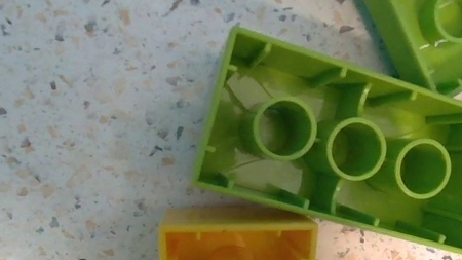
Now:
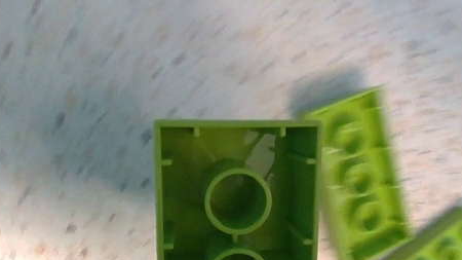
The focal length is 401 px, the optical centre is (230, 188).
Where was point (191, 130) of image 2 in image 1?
moved
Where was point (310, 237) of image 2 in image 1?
moved
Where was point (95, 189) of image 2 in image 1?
[20, 47]
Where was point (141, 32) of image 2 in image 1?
out of view
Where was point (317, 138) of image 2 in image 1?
moved
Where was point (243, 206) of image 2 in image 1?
moved
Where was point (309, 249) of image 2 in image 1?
moved
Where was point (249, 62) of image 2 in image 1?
out of view
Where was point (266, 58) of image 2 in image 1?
out of view
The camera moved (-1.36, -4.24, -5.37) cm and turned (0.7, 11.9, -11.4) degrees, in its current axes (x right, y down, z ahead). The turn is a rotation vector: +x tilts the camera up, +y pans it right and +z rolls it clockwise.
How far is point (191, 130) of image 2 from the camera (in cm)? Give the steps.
Same point in image 1: it moved, so can't triangulate
Depth ≈ 8.8 cm
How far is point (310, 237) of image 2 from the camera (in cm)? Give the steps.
Same point in image 1: it moved, so can't triangulate
Depth ≈ 8.3 cm
